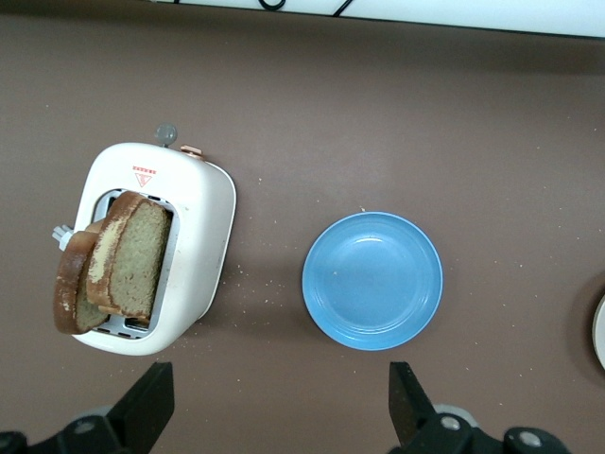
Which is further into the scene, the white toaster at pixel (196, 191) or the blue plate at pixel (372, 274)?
blue plate
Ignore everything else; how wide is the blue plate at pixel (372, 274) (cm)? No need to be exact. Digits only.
20
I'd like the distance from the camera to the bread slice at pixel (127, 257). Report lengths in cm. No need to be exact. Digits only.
31
